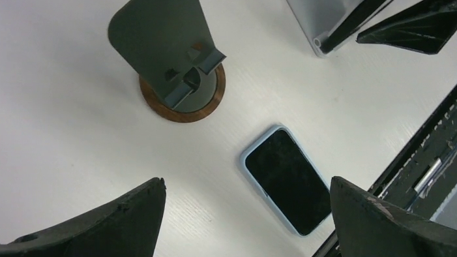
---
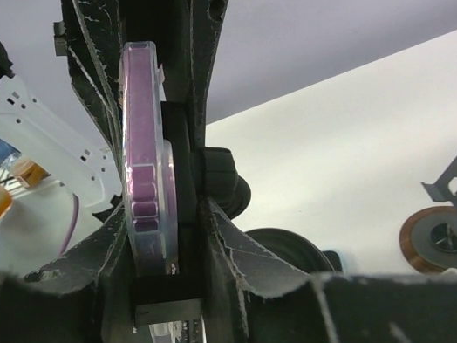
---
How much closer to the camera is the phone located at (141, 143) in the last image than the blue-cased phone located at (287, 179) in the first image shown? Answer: 26 centimeters
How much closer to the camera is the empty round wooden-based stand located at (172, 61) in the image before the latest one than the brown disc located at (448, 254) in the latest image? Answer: 17 centimeters
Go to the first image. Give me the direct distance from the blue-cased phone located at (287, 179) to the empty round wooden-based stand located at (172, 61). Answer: 21 centimeters
